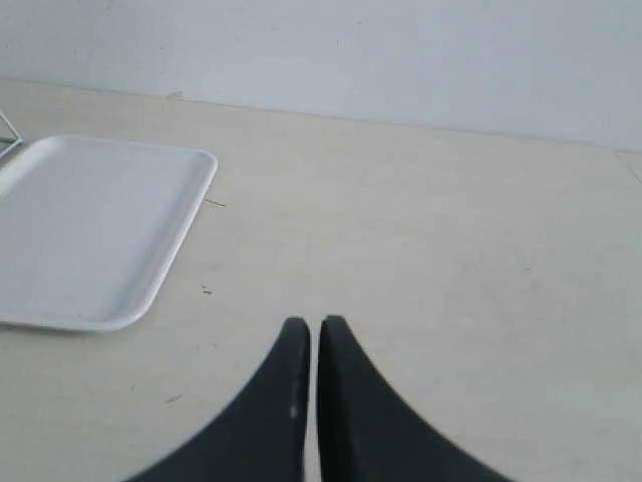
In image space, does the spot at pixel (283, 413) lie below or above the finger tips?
below

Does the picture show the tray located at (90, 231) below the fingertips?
no

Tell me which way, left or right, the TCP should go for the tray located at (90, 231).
left

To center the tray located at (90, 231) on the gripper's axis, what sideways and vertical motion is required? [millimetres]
190 left; 84 down

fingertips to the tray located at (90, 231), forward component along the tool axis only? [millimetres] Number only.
293

